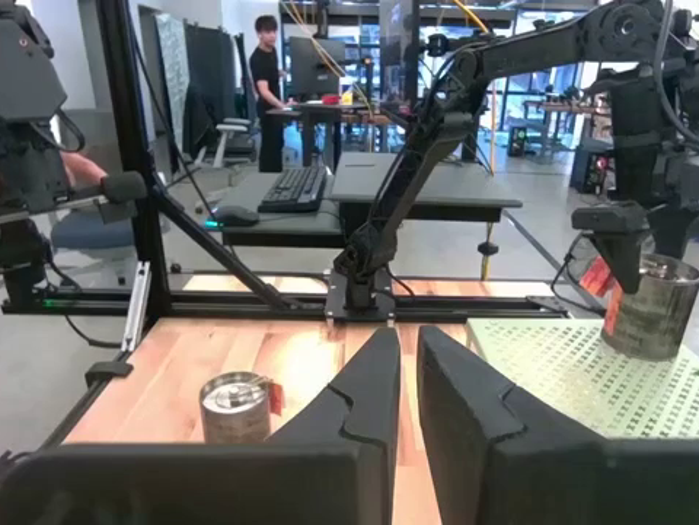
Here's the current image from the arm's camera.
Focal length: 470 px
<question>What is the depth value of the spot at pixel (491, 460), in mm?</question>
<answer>63 millimetres</answer>
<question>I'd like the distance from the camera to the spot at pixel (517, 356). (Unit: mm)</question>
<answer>483 millimetres</answer>
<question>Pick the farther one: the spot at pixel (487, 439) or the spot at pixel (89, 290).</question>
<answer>the spot at pixel (89, 290)</answer>
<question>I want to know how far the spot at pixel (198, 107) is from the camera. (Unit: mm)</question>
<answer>3618 millimetres</answer>
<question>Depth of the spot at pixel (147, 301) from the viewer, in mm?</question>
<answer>819 millimetres</answer>
